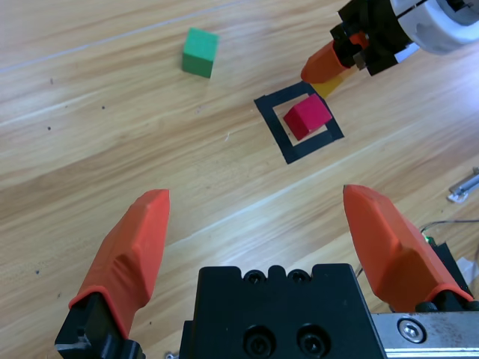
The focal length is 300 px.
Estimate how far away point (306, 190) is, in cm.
40.3
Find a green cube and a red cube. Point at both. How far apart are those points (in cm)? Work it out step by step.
Green cube: pixel (202, 43), depth ≈ 37.2 cm
Red cube: pixel (308, 115), depth ≈ 38.2 cm
Gap across the image ≈ 16.4 cm
Depth gap = 38.2 − 37.2 = 1.0 cm
Distance = √(gap across the image² + depth gap²) = √(16.4² + 1.0²) = 16.4 cm
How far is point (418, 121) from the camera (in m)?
0.464
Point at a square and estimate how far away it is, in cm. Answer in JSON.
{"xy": [292, 152], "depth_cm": 41.0}
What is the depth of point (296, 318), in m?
0.067
